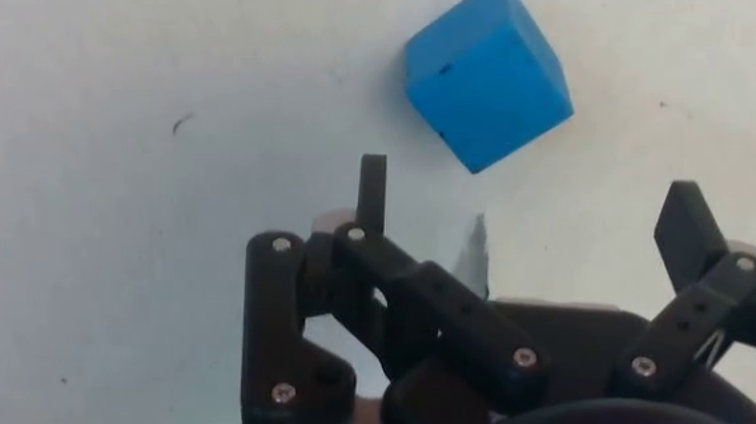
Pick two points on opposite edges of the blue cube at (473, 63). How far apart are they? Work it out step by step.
Actual size ≈ 6.5 cm
Edge pixels: (442, 16), (526, 142)
Size in the image = sqrt((526 - 442)^2 + (142 - 16)^2) = 151 px
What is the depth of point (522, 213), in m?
0.416
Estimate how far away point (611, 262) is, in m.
0.436
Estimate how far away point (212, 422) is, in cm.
53.3
